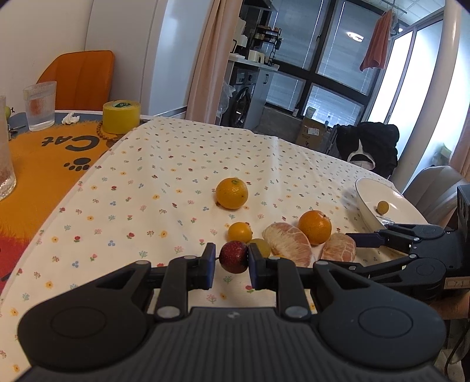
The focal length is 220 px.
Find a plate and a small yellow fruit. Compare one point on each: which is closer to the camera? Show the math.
Plate: pixel (371, 191), depth ≈ 37.7 cm
Small yellow fruit: pixel (238, 231), depth ≈ 21.4 cm
Comparison: 21.4 < 37.7
Closer: small yellow fruit
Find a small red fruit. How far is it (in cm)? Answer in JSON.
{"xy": [234, 252], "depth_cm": 13.6}
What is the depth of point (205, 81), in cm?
107.9
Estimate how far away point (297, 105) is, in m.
2.61
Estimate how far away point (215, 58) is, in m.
1.02
